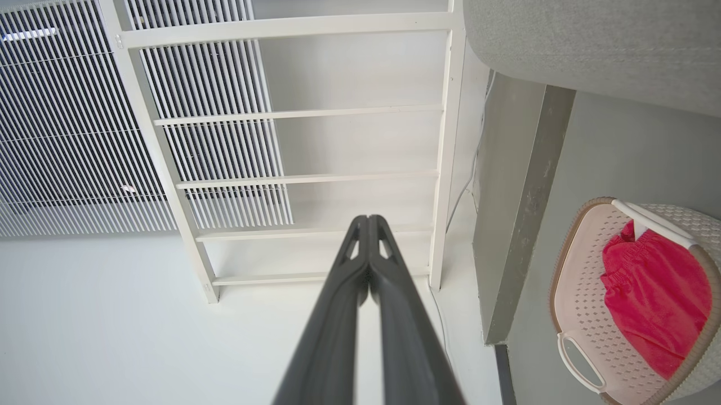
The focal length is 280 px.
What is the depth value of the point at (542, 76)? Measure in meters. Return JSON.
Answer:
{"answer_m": 0.29}
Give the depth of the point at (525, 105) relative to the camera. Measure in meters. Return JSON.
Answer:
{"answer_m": 0.68}
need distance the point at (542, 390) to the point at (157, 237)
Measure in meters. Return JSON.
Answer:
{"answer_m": 1.48}
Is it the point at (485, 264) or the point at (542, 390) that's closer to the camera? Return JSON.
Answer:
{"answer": "point at (542, 390)"}
